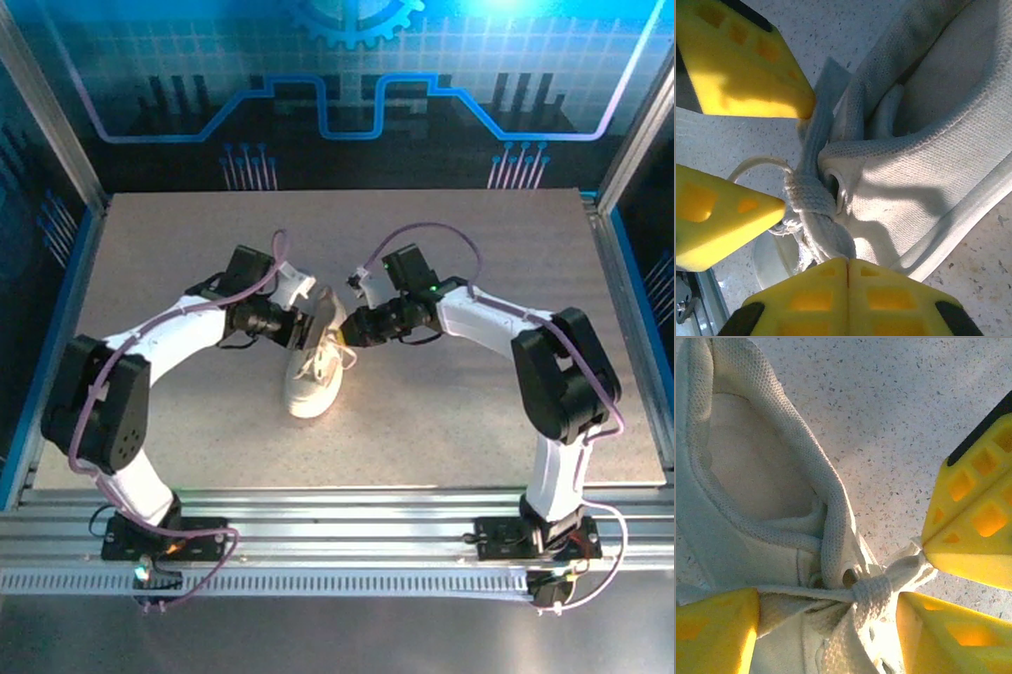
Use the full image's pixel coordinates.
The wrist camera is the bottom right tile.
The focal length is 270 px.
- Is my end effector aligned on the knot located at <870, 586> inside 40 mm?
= Yes.
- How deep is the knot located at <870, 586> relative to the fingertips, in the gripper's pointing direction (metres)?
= 0.008
